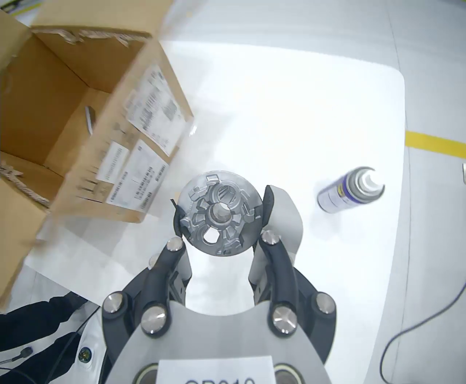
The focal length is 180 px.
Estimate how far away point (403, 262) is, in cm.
74.5
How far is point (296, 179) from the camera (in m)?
0.30
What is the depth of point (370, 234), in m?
0.27
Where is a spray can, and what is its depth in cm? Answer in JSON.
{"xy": [347, 191], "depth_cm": 20.2}
